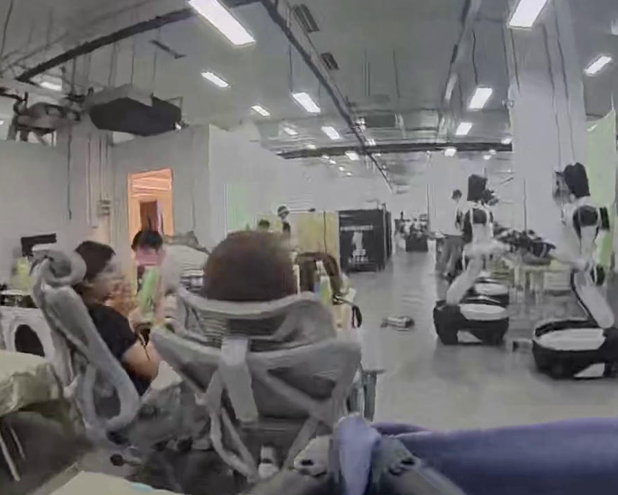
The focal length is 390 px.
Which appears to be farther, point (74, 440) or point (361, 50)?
point (361, 50)

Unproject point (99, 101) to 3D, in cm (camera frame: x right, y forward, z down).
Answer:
(-342.9, 561.5, -238.1)

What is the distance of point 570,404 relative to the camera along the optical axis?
1925 millimetres

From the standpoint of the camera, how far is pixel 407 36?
626.3 centimetres

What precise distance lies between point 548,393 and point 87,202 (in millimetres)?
7629

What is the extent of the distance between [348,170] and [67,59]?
17.244ft

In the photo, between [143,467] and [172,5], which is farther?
[172,5]

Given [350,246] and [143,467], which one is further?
[350,246]

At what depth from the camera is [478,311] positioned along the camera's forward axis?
10.715 feet

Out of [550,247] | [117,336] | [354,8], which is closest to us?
[117,336]

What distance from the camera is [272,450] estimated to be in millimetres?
977

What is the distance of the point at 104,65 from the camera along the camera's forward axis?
6282 millimetres

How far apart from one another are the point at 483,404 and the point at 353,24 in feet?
20.797

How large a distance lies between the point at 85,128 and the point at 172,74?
1917 millimetres

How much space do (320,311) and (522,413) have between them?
1874 millimetres

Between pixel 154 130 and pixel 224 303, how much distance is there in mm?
6830

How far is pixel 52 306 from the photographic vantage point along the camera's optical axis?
3.754ft

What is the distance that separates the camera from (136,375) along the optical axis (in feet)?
4.157

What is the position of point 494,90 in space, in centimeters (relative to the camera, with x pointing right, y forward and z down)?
(311.1, 591.3, -276.2)

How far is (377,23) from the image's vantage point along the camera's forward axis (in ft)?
19.911

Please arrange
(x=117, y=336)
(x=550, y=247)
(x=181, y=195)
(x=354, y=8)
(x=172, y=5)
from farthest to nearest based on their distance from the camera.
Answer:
(x=181, y=195) > (x=354, y=8) > (x=172, y=5) > (x=550, y=247) > (x=117, y=336)

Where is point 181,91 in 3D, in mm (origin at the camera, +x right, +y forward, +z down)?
(-2429, 6870, -2938)

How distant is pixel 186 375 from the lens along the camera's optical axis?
968 millimetres
